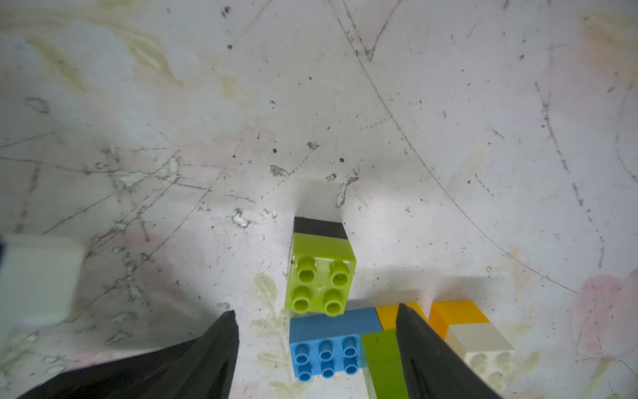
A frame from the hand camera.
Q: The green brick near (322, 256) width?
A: 3.1 cm
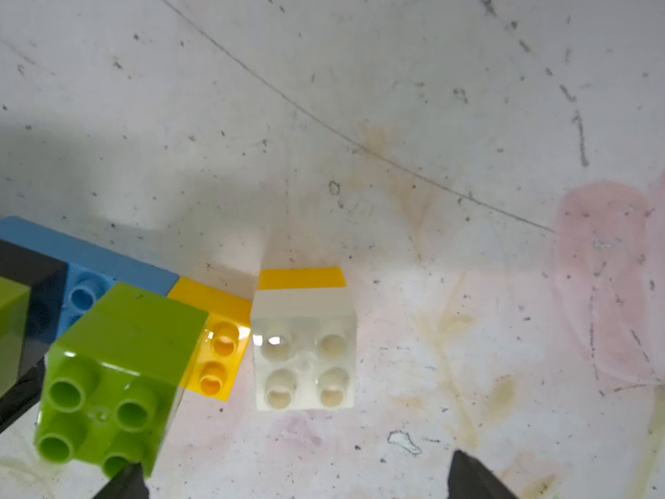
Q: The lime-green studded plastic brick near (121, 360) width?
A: 3.3 cm
